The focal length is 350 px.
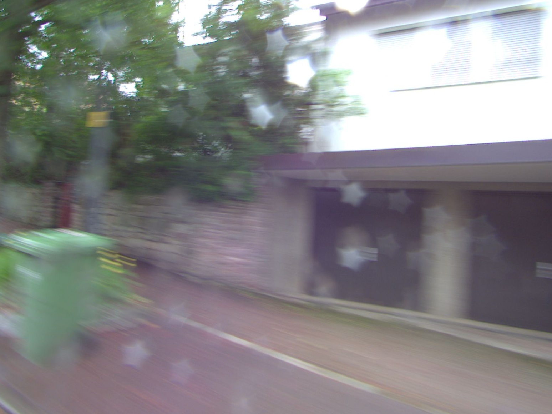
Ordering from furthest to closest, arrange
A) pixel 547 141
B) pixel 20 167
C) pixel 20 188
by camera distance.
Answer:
pixel 20 167, pixel 20 188, pixel 547 141

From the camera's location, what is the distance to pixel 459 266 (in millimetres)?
6780

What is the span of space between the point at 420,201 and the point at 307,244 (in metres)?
2.46

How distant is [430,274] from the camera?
6915 millimetres

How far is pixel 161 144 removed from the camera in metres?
8.19

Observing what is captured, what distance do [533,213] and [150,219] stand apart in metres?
7.51

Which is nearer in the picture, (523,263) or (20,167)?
(523,263)

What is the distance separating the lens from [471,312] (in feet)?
21.6

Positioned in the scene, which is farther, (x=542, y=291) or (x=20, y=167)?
(x=20, y=167)

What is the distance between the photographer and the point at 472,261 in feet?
21.8

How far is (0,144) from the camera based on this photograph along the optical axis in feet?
17.9

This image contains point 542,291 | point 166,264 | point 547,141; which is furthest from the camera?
point 166,264

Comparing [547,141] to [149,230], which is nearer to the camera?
[547,141]

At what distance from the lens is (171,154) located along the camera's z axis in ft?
25.2

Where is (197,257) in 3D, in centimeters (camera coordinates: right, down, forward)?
(-154, 95, 684)

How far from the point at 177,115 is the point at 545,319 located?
719 cm

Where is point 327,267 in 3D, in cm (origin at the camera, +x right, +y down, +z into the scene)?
(110, 126, 762)

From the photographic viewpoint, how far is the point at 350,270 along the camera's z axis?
745 centimetres

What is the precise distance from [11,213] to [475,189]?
14668mm

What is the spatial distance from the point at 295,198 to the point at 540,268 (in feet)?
15.2

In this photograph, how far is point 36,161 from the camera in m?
13.5

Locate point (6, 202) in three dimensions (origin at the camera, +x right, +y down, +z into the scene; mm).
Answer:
(-10374, -162, 13027)

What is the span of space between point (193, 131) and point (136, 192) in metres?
2.02
